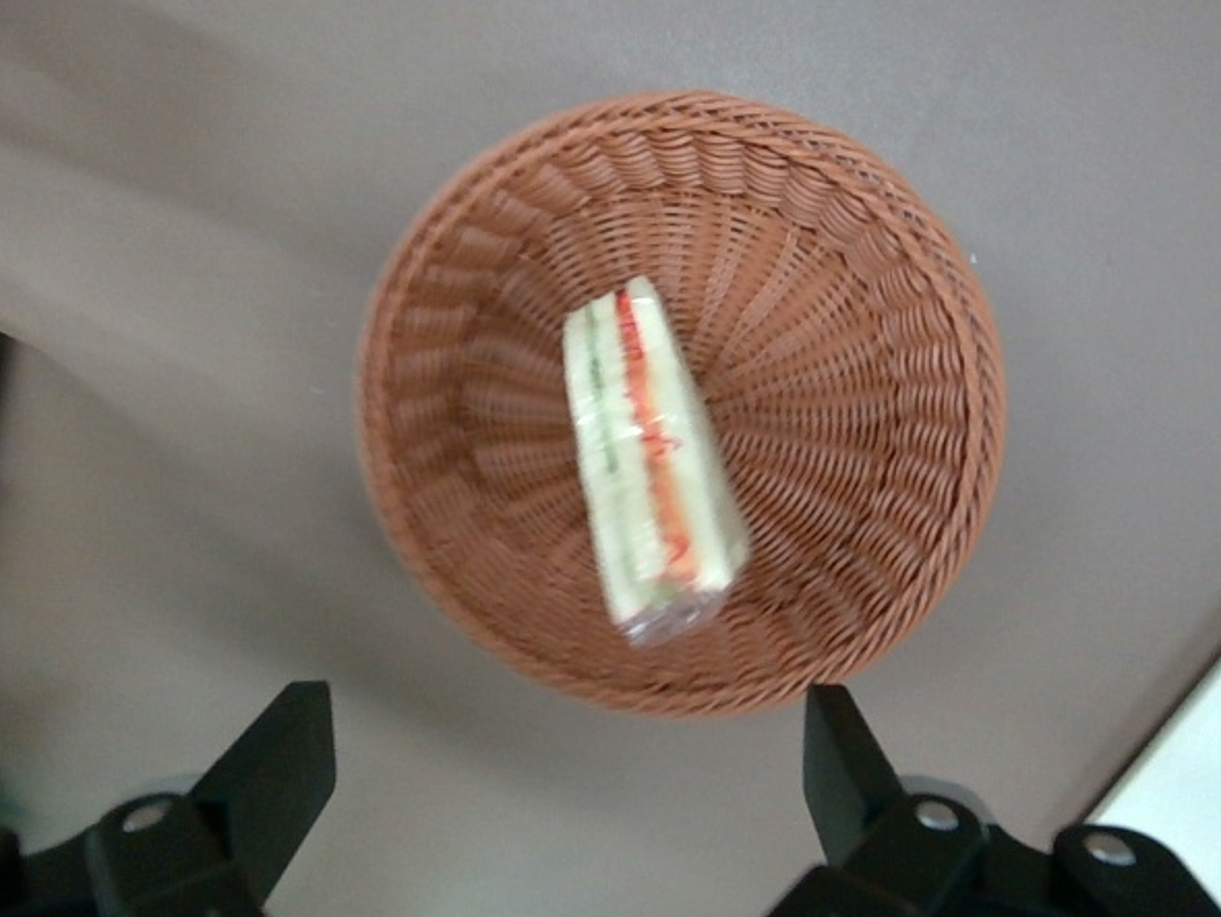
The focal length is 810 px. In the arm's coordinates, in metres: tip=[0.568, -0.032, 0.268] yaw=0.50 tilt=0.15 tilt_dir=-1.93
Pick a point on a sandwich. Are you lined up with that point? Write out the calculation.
Sandwich: at (650, 464)
Going straight down, the gripper lands at: (650, 459)
Gap right in the picture ≈ 0.000 m
Gap up in the picture ≈ -0.001 m
Picture right, in the arm's axes = (cos(yaw), sin(yaw)) = (cos(0.50), sin(0.50)) = (0.878, 0.479)
Picture up, in the arm's axes = (-sin(yaw), cos(yaw)) = (-0.479, 0.878)
Move = gap right · picture right + gap up · picture up = 0.000 · (0.878, 0.479) + (-0.001) · (-0.479, 0.878) = (0.000, -0.001) m
New position = tip + move = (0.568, -0.032) + (0.000, -0.001) = (0.568, -0.033) m
Distance to move = √(0.000² + (-0.001)²) = 0.001 m
Lined up (within 0.02 m)? 0.001 < 0.02, so yes
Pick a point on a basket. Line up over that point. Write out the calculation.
Basket: at (857, 344)
Going straight down, the gripper lands at: (650, 459)
Gap right in the picture ≈ 0.092 m
Gap up in the picture ≈ 0.035 m
Picture right, in the arm's axes = (cos(yaw), sin(yaw)) = (cos(0.50), sin(0.50)) = (0.878, 0.479)
Picture up, in the arm's axes = (-sin(yaw), cos(yaw)) = (-0.479, 0.878)
Move = gap right · picture right + gap up · picture up = 0.092 · (0.878, 0.479) + 0.035 · (-0.479, 0.878) = (0.064, 0.075) m
New position = tip + move = (0.568, -0.032) + (0.064, 0.075) = (0.632, 0.043) m
Distance to move = √(0.064² + 0.075²) = 0.099 m
Lined up before moving (within 0.02 m)? 0.099 ≥ 0.02, so no
